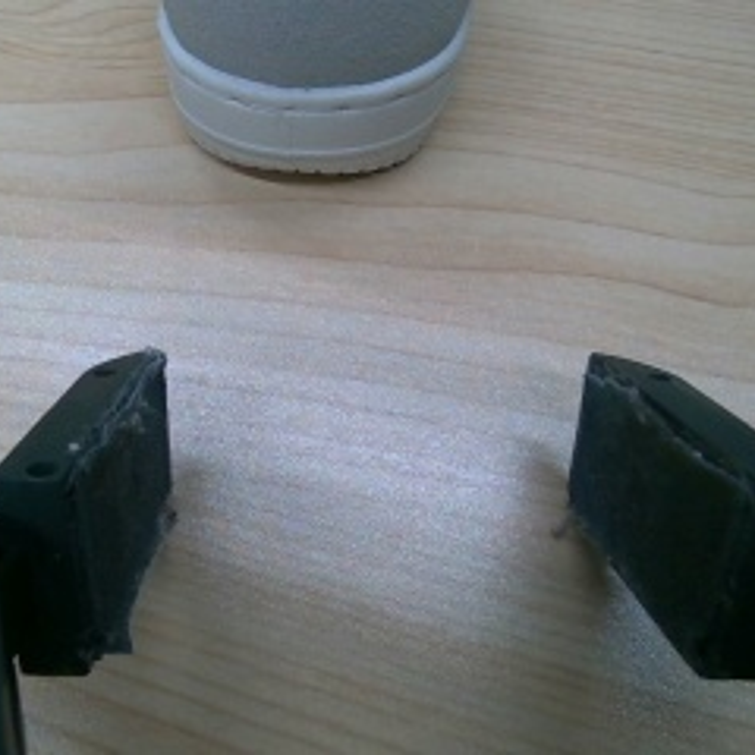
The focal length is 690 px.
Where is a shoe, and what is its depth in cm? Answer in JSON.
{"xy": [309, 80], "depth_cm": 11.6}
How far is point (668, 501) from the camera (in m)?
0.072
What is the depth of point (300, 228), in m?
0.132
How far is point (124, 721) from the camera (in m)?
0.091
